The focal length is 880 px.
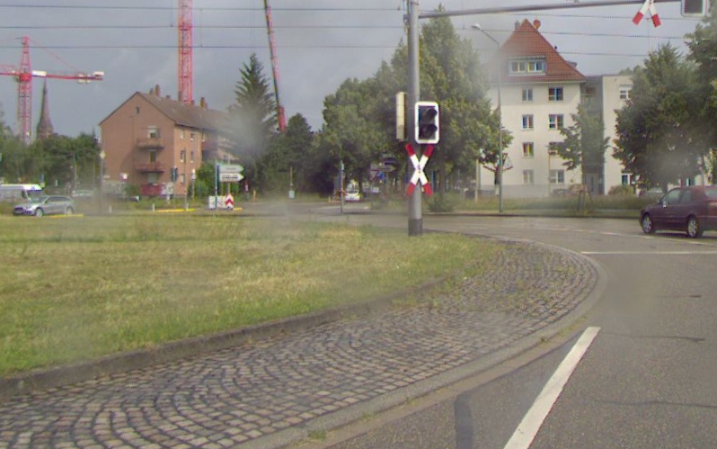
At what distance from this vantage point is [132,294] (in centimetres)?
970

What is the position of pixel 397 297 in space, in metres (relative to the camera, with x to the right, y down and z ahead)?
(0.44, 0.75, 9.75)

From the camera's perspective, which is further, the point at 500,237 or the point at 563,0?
the point at 563,0

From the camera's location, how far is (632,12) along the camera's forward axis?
73.6 ft

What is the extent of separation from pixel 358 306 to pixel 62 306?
9.55 feet

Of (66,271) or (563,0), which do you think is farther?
(563,0)

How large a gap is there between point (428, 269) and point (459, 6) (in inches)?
463

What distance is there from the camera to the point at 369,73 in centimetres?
6692

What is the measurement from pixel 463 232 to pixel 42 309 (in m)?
11.3

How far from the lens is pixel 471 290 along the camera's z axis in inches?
415

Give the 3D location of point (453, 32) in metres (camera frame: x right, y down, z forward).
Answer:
(5.81, -11.21, 53.10)

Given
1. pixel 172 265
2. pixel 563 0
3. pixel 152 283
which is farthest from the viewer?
pixel 563 0

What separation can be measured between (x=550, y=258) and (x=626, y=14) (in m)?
10.9

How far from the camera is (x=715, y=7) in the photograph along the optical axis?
128ft

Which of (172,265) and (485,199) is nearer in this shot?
(172,265)

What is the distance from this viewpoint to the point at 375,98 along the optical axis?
53585 mm

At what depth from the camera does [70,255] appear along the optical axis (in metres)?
13.6

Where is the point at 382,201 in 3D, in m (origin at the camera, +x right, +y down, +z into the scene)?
(1.86, -1.71, 65.67)

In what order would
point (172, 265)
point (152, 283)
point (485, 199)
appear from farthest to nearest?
point (485, 199) > point (172, 265) > point (152, 283)

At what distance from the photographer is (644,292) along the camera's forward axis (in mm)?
10744

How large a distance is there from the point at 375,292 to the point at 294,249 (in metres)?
5.14

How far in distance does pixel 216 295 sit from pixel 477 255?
6138 mm

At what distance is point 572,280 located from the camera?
11532 mm
